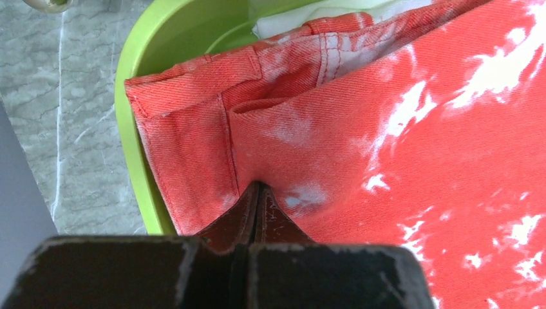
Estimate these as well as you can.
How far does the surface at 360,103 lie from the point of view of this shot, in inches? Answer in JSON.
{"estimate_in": 4.8}
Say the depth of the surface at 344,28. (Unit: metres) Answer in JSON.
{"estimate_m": 0.134}
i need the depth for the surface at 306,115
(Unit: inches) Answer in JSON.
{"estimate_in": 4.8}
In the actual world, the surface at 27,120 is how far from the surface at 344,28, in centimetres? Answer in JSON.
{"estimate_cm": 23.2}
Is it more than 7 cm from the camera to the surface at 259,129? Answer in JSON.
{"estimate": true}
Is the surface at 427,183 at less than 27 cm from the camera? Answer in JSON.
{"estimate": true}
